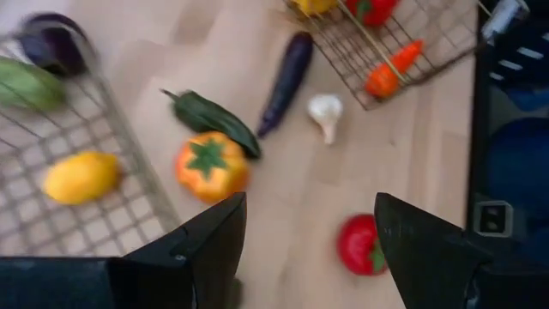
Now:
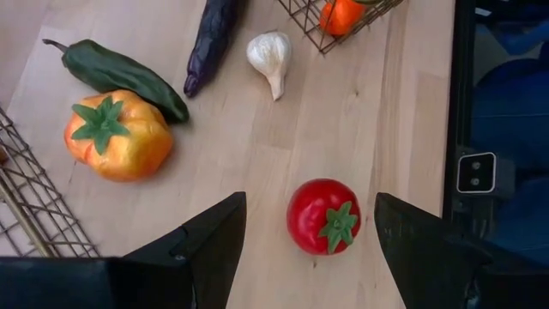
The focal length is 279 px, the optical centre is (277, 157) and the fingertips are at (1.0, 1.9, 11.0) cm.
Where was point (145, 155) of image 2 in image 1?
[233, 184]
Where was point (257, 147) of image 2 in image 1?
[312, 183]
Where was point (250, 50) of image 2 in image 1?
[311, 104]
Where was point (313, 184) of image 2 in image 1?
[360, 216]
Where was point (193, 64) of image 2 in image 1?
[268, 114]
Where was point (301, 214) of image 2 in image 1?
[351, 241]
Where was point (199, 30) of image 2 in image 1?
[273, 86]
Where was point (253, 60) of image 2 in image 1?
[313, 113]
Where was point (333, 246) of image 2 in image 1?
[377, 269]
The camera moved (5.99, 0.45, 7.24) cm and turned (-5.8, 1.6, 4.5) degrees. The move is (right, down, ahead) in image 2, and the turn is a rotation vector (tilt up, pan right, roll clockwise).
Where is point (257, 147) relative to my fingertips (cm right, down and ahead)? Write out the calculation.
Match in image 1: (312, 183)
Lens distortion: small
Corrected for the turn = (312, 183) rotated by (5.8, -1.6, -4.5) degrees = (305, 152)
Disparity in x = 305 - 257 = 48 px
Pixels from centre = 305 - 277 = 28 px
Depth = (focal length * move right - pixels from centre * move ahead) / disparity = (279 * 5.99 - 28 * 7.24) / 48 = (1671.21 - 202.72) / 48 = 1468.49 / 48 = 30.6 cm
Right of the camera = (x - centre x) * depth / focal length = (257 - 277) * 30.6 / 279 = -2.2 cm
Down from the camera = (y - centre y) * depth / focal length = (147 - 157) * 30.6 / 279 = -1.1 cm
From the fingertips = (right, down, depth) - fingertips = (-2.2, -1.1, 30.6) - (1.0, 1.9, 11.0) = (-3.2, -3.0, 19.6) cm
Between the fingers? no
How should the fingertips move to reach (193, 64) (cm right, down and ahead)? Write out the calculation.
Match in image 1: (268, 114)
Lens distortion: small
Corrected for the turn = (268, 114) rotated by (5.8, -1.6, -4.5) degrees = (255, 86)
Disparity in x = 255 - 193 = 62 px
Pixels from centre = 255 - 277 = -22 px
Depth = (focal length * move right - pixels from centre * move ahead) / disparity = (279 * 5.99 - (-22) * 7.24) / 62 = (1671.21 - (-159.28)) / 62 = 1830.49 / 62 = 29.5 cm
Right of the camera = (x - centre x) * depth / focal length = (193 - 277) * 29.5 / 279 = -8.9 cm
Down from the camera = (y - centre y) * depth / focal length = (64 - 157) * 29.5 / 279 = -9.8 cm
From the fingertips = (right, down, depth) - fingertips = (-8.9, -9.8, 29.5) - (1.0, 1.9, 11.0) = (-9.9, -11.7, 18.5) cm
Between the fingers? no
